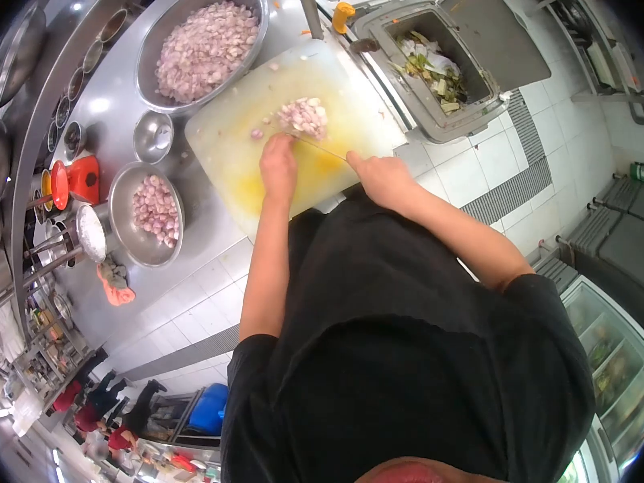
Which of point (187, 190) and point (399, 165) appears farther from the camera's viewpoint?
point (187, 190)

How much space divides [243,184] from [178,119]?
0.261 m

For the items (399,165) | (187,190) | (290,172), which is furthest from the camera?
(187,190)

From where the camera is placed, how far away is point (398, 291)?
22.1cm

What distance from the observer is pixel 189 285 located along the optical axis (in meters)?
1.771

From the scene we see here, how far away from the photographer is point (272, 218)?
46.0 cm

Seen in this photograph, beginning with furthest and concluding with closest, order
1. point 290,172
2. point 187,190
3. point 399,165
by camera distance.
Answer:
1. point 187,190
2. point 290,172
3. point 399,165

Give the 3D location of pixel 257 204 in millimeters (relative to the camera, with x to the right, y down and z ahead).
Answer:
(-150, -87, 562)

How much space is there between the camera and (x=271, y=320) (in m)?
0.383

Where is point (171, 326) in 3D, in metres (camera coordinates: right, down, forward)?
(-1.449, 0.815, 1.976)

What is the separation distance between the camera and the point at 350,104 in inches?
18.85

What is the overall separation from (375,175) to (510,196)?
157.9 cm

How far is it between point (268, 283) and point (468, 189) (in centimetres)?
144.9

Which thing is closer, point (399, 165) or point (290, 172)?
point (399, 165)

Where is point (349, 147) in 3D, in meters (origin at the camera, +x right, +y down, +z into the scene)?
(0.058, -0.201, 0.502)

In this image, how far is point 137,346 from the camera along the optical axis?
7.372 feet

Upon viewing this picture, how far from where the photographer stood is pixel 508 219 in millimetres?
1400

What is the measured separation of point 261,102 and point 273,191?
0.216 m

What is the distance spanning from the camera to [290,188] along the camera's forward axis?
47.3cm

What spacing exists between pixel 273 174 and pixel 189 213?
33.7 centimetres

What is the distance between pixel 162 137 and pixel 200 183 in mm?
187

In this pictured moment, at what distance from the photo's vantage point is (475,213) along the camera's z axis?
141.6cm
